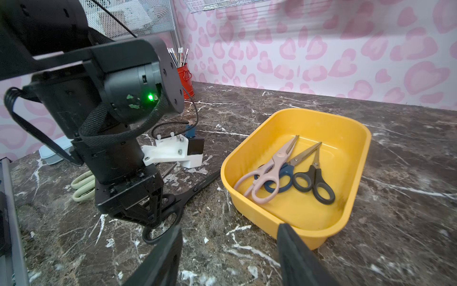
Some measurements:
Is it a move to the right to line the TCP up with the dark blue scissors at x=288, y=168?
=> Yes
Is the black-handled scissors at x=311, y=176 less than 0.5 m away from the gripper tips or not?
=> Yes
How long is a straight line from the fingertips to the pale pink scissors at x=267, y=172?
=> About 0.204 m straight-line.
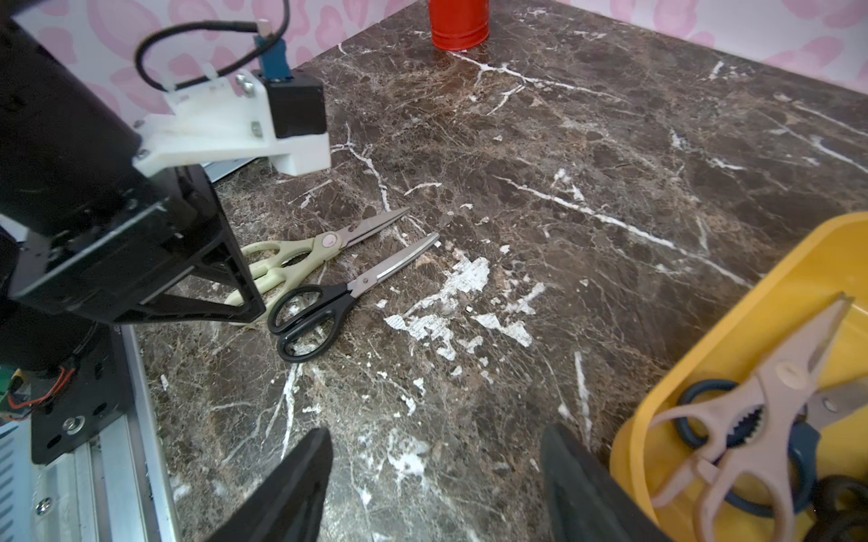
Is it a move to the right to line the TCP up with the cream-handled scissors at x=321, y=247?
=> No
Is the black-handled scissors at x=339, y=296 less than 0.1 m away from the gripper tips or not?
=> No
